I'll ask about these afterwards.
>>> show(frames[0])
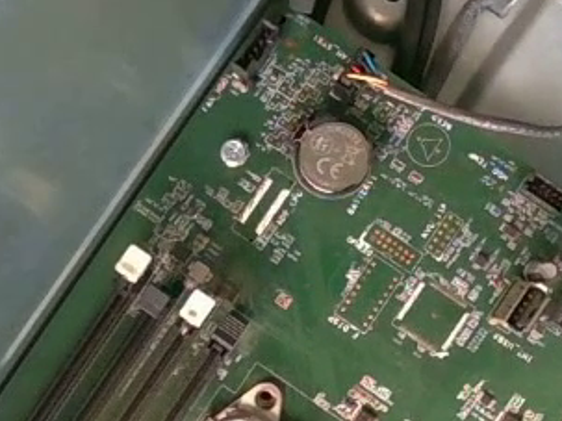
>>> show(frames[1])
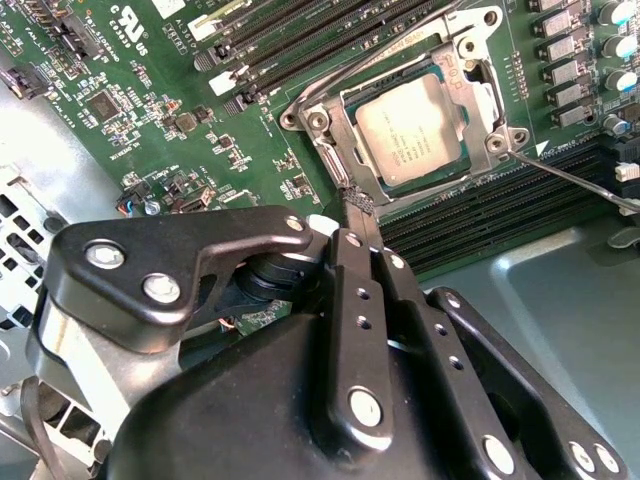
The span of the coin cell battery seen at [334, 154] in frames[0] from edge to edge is 2.1 centimetres.
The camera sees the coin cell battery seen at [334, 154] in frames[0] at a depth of 20.3 centimetres.
